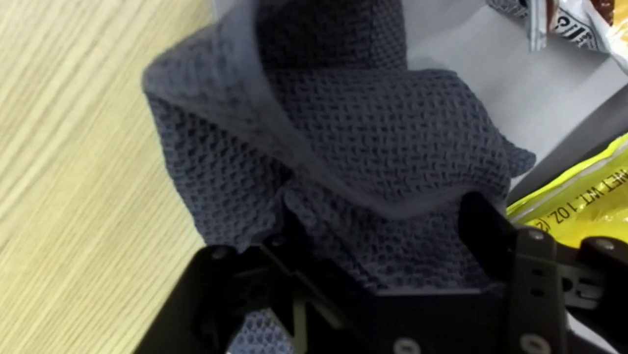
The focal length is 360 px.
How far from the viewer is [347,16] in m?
0.15

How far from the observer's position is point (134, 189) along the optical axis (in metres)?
0.18

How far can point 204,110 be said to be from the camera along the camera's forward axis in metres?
0.12

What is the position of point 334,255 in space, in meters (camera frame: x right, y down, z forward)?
(0.007, 0.030, 0.136)

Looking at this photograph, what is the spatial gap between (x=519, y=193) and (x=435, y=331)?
0.432ft

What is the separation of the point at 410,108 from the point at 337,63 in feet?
0.13

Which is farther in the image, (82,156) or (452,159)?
(82,156)

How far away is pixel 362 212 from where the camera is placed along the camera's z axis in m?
0.14

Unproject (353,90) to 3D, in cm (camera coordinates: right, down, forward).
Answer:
(1.4, -3.3, 13.9)

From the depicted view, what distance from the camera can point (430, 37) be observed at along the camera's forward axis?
0.516 feet

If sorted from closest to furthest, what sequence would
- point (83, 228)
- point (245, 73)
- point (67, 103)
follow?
point (245, 73) < point (67, 103) < point (83, 228)

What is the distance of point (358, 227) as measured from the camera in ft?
0.45

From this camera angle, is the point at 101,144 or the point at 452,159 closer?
the point at 452,159

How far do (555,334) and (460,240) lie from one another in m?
0.08

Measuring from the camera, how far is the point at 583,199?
16.4 centimetres

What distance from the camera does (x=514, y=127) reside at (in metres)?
0.17

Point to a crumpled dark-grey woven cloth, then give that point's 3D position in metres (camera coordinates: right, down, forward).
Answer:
(387, 133), at (0.027, -0.017, 0.136)

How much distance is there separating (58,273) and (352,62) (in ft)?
0.63
